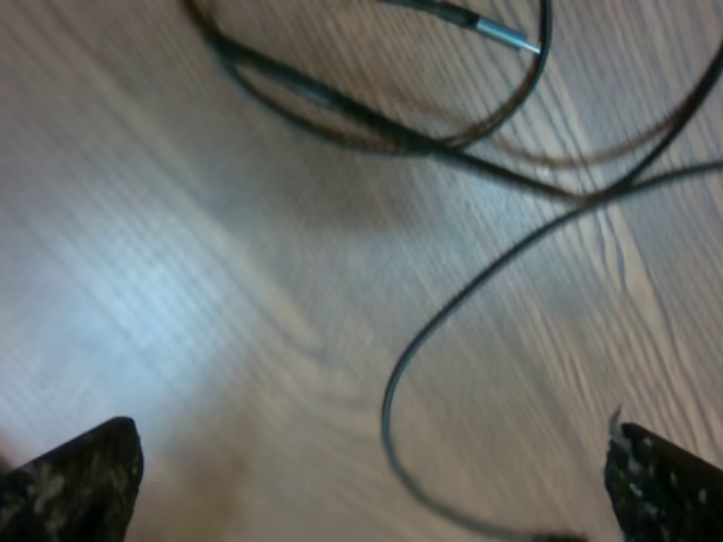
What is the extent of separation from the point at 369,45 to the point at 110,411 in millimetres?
235

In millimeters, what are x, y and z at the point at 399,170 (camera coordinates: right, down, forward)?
(18, -46, 226)

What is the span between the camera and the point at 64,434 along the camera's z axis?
28.2cm

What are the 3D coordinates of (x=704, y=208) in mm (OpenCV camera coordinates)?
(167, -30, 230)

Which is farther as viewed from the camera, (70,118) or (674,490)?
(70,118)

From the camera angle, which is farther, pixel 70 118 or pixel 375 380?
pixel 375 380

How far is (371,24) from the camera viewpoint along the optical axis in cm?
20.5

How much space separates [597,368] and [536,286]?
6.2cm

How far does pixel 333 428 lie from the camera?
10.91 inches

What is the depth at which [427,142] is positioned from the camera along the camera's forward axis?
22.1 centimetres

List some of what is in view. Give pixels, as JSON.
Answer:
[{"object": "curved cable", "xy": [389, 407]}]

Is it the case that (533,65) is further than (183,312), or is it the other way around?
(183,312)

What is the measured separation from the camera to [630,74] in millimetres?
210

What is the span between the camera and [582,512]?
299 millimetres

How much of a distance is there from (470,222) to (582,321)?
0.271 ft

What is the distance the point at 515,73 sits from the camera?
0.690ft

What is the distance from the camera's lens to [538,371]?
10.35 inches

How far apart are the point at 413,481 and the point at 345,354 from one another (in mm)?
95
